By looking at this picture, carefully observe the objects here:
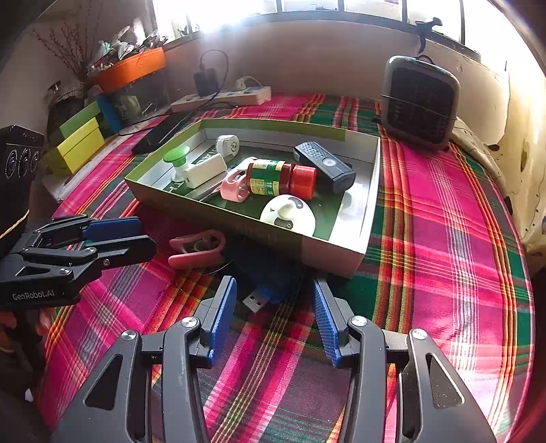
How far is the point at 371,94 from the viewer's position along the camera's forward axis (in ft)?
1.192

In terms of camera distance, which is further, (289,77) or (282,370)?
(289,77)

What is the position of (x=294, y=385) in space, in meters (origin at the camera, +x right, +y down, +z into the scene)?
(0.013, 0.091, 0.096)

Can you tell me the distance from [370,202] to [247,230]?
0.310 feet

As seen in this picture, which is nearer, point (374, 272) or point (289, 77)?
point (374, 272)

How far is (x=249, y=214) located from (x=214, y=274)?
6.1cm

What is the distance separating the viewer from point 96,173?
307mm

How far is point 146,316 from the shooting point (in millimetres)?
129

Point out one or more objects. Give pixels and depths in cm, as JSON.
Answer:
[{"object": "pink clip", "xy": [198, 247], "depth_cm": 15.4}, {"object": "blue USB stick", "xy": [264, 295], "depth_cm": 12.9}, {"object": "plaid cloth", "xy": [444, 218], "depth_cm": 15.6}]

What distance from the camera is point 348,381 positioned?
0.092 meters

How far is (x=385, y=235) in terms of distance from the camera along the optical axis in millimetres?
153

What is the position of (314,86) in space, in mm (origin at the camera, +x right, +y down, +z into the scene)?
(99, -334, 402)

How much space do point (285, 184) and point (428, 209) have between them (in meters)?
0.146

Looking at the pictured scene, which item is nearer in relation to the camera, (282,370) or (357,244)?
(282,370)

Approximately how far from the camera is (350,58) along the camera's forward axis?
31.7 centimetres

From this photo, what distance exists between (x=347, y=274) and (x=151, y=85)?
0.710m

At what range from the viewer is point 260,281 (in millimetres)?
131

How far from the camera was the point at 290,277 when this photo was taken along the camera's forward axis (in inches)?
5.17
